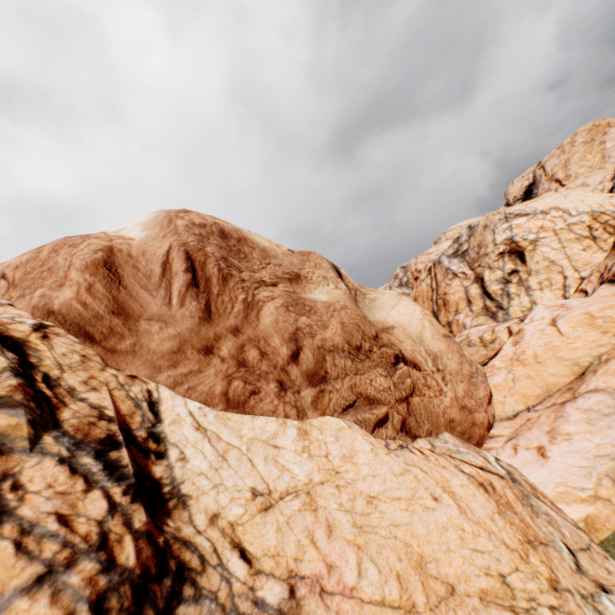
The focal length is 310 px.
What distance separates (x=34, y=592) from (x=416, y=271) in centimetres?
4463

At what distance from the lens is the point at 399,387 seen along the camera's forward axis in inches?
404

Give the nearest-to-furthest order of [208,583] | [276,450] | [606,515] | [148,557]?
[148,557], [208,583], [276,450], [606,515]

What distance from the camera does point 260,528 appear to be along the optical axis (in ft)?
17.6

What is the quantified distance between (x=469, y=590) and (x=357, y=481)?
97.3 inches

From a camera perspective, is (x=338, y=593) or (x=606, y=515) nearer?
(x=338, y=593)

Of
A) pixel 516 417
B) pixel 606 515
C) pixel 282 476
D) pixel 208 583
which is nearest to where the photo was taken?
pixel 208 583

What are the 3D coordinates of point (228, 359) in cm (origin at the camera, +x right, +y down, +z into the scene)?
(-206, 136, 800)

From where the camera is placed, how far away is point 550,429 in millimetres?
10891

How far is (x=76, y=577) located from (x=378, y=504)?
519 centimetres

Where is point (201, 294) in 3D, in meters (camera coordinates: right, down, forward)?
(-2.96, -0.36, 8.57)

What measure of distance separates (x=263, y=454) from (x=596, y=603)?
6650 mm

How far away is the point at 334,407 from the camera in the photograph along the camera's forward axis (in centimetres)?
880

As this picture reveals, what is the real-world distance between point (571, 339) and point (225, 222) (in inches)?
628

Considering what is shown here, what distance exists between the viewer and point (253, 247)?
37.8 feet

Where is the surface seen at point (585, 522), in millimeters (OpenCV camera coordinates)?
(7414, 5724, 8195)

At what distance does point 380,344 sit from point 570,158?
86256 mm

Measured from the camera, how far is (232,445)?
6.80 metres

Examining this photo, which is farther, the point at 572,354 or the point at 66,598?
the point at 572,354

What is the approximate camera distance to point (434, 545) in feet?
18.8

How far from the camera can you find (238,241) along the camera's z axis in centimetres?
1119

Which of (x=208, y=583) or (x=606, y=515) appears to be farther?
(x=606, y=515)

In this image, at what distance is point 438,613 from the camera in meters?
4.65
